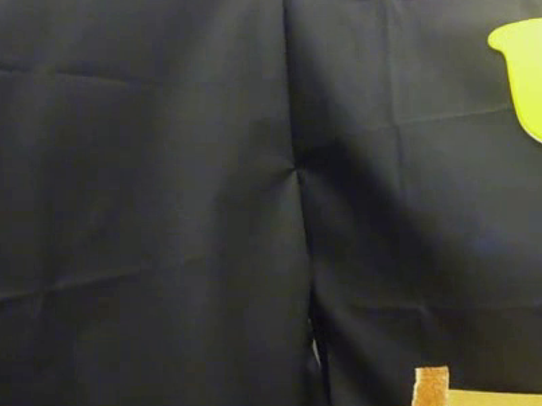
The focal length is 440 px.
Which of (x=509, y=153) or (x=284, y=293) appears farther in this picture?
(x=284, y=293)

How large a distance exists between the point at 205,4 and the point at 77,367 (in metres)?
0.84

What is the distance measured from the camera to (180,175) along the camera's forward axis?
2.656ft

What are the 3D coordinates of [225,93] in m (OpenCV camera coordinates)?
(-0.110, -0.262, 0.913)

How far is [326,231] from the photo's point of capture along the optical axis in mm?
941

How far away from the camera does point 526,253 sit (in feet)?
2.10

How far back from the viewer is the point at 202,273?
0.79 m

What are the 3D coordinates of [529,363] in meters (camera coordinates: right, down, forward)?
(0.433, 0.320, 0.616)

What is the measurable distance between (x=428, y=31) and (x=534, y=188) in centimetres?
44.2

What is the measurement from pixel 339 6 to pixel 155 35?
17.72 inches

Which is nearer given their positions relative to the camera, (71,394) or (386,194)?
(71,394)

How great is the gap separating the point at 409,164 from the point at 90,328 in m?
0.65

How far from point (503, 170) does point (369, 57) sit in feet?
1.37

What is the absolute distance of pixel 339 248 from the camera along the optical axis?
3.003 ft

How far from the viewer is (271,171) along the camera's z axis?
0.96 metres

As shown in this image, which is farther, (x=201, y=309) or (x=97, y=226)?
(x=201, y=309)

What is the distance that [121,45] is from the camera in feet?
2.50

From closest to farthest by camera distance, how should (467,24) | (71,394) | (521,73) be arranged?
(71,394), (521,73), (467,24)

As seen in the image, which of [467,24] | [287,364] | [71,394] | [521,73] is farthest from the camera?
[287,364]

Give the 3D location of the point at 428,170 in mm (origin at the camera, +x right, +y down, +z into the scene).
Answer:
(286, -74, 778)

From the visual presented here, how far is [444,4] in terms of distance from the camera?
79.6 centimetres

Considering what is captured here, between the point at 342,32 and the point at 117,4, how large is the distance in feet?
1.71

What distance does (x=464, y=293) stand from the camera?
0.71 meters
